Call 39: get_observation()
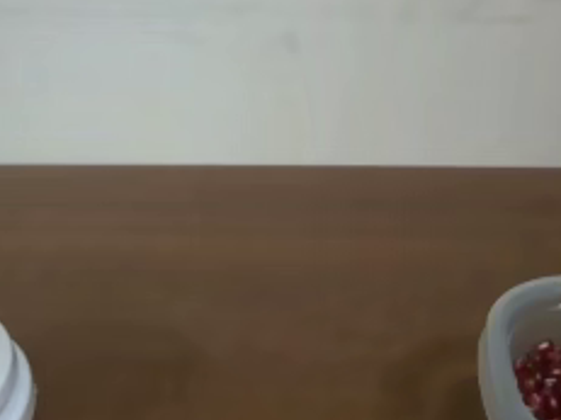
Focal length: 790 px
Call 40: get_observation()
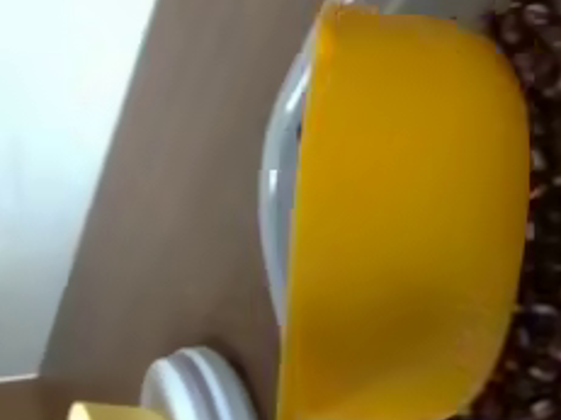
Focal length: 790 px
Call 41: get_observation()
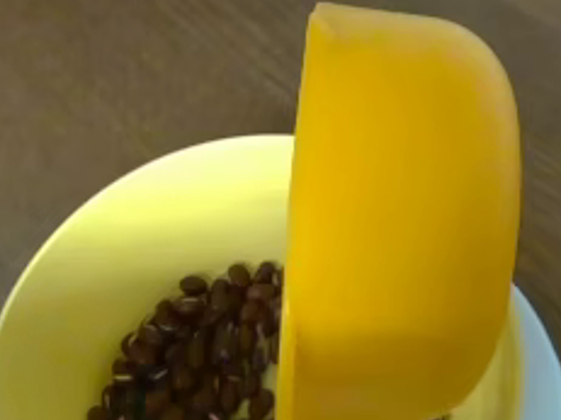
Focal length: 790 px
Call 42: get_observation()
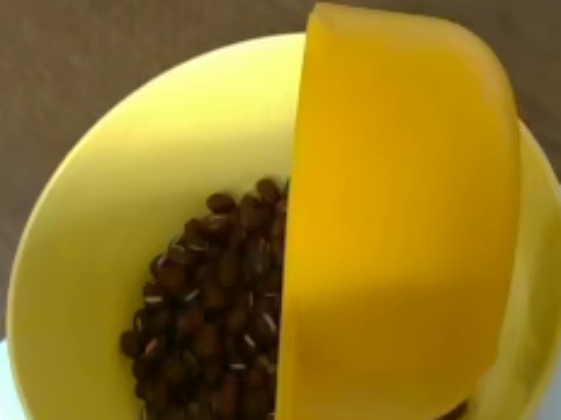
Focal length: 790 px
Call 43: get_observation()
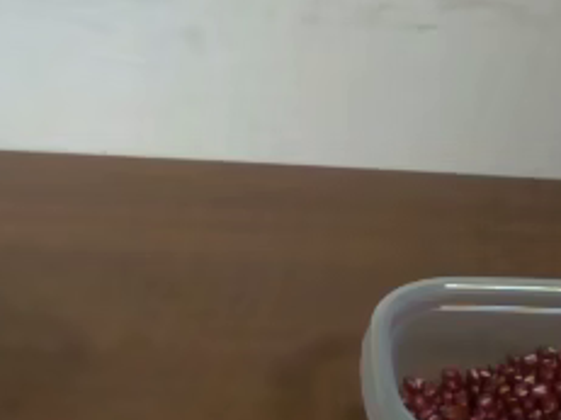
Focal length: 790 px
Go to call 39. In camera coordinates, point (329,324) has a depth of 17.0 inches.
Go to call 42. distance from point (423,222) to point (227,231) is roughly 4.1 inches
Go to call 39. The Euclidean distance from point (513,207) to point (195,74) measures 10.2 inches.
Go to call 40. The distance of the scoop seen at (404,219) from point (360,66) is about 0.9 inches.
